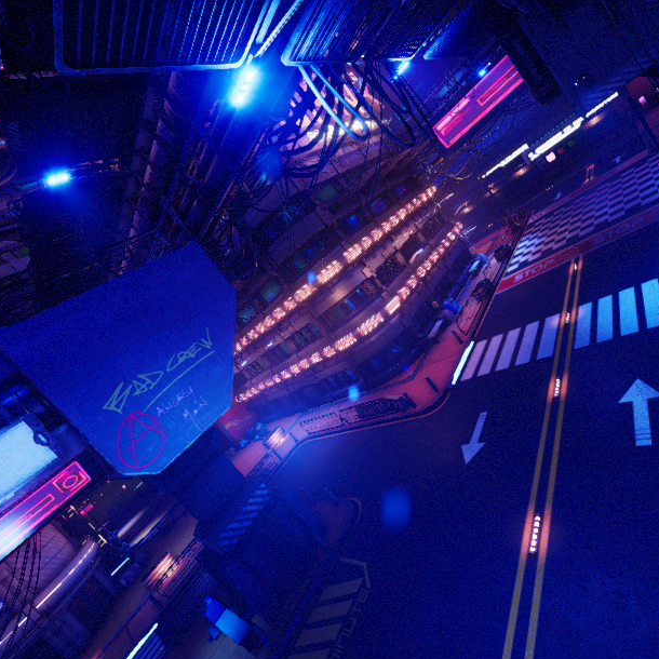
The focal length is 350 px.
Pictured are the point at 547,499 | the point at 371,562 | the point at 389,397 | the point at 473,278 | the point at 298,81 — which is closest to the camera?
the point at 547,499

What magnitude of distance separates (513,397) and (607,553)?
7437mm

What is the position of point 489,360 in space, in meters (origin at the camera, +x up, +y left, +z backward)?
(-1.68, -8.77, -18.88)

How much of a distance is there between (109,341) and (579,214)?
113 ft

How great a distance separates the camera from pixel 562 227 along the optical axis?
2888 centimetres

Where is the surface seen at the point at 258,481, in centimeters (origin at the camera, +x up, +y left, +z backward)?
(-677, 315, -1548)

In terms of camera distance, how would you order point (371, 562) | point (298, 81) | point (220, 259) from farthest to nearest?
point (220, 259) → point (371, 562) → point (298, 81)

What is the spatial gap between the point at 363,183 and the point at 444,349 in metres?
13.7

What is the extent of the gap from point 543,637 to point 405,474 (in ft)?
26.5

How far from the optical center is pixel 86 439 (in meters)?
10.1

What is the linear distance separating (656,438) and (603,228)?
63.3 ft

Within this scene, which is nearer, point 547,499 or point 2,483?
point 2,483

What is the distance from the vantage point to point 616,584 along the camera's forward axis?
7488mm

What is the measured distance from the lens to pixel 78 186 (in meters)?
15.5

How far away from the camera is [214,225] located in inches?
651

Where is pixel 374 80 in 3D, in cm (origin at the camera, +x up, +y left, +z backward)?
(654, -118, -904)

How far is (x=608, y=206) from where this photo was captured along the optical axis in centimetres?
2572

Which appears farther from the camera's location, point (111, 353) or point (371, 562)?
point (371, 562)

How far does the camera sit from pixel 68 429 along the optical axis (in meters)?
10.2

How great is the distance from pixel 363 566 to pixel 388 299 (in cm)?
1695

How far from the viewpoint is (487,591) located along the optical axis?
9.14 meters

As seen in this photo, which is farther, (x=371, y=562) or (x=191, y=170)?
(x=191, y=170)

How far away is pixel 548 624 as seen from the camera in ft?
25.3
